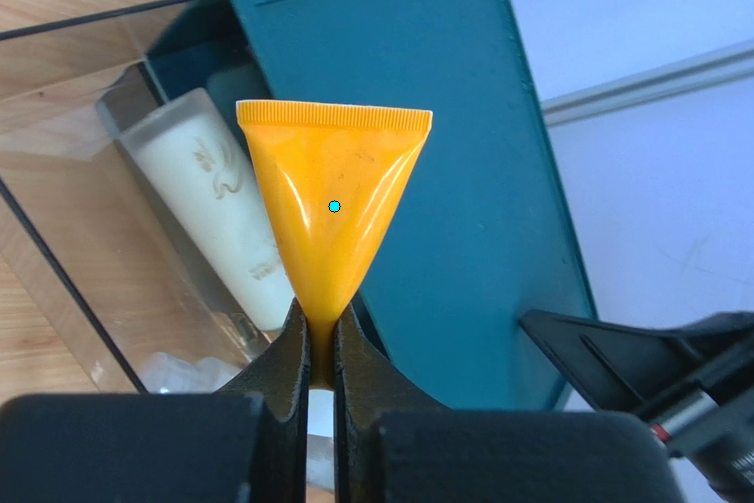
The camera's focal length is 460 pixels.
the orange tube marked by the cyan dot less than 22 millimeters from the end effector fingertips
nope
